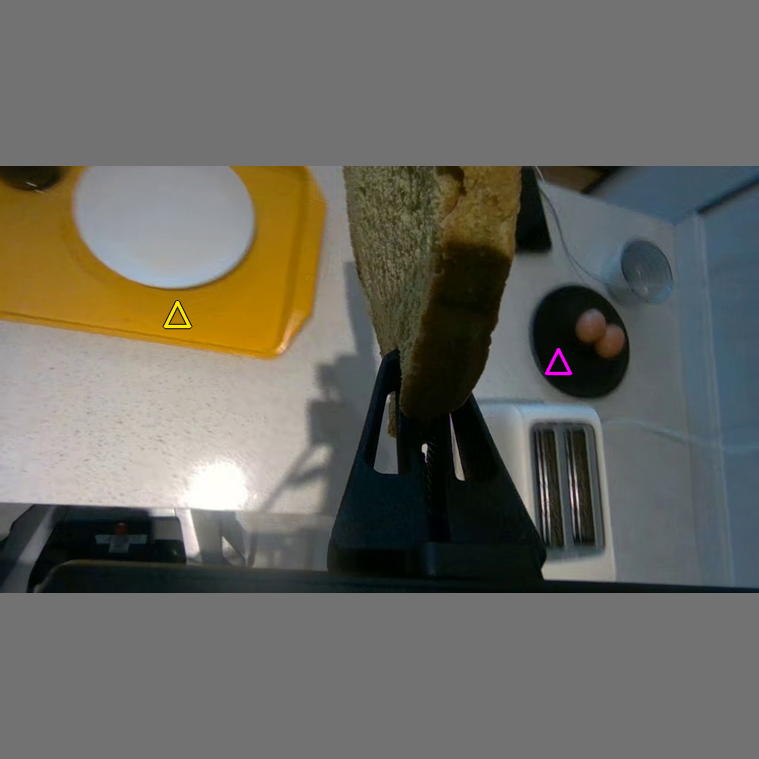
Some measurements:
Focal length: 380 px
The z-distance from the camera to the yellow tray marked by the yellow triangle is 0.47 metres.
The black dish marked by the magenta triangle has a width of 0.15 metres.
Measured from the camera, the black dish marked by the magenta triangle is 0.59 metres away.
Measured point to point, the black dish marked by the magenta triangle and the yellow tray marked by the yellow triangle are 0.55 metres apart.
